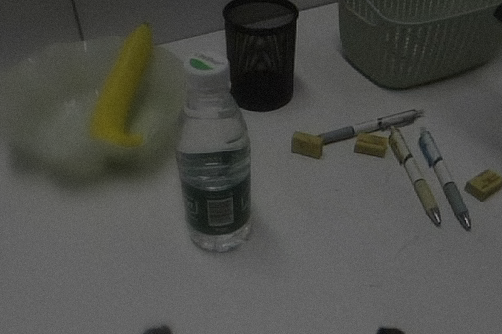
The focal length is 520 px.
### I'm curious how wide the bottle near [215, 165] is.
For the bottle near [215, 165], the width is 5.6 cm.

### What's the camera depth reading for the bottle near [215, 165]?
From where the picture was taken, the bottle near [215, 165] is about 38.5 cm away.

